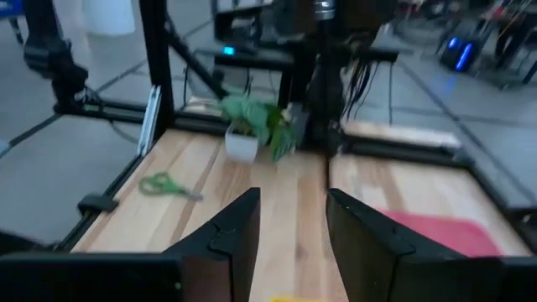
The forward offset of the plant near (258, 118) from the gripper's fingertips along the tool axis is 393 mm.
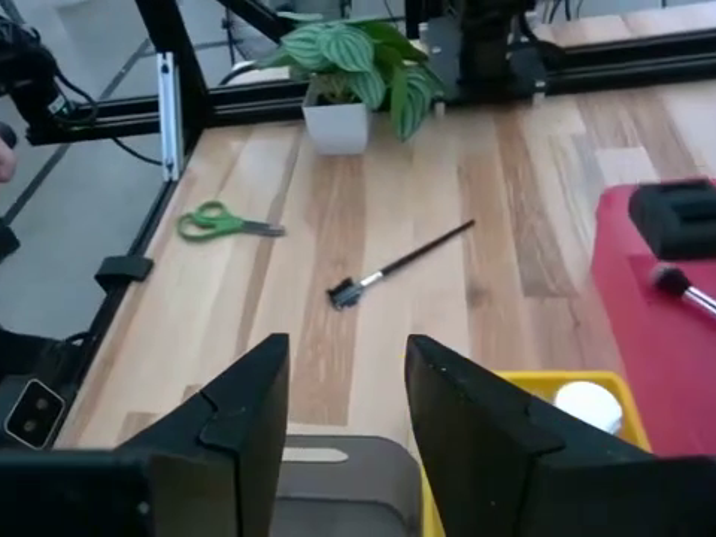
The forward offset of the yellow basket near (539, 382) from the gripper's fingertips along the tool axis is 145 mm.
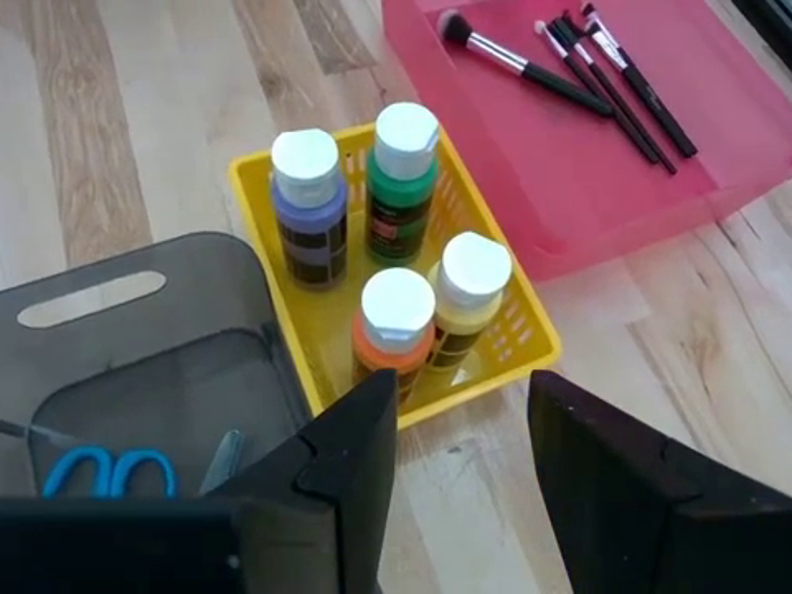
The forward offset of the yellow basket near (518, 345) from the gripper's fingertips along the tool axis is 147 mm.
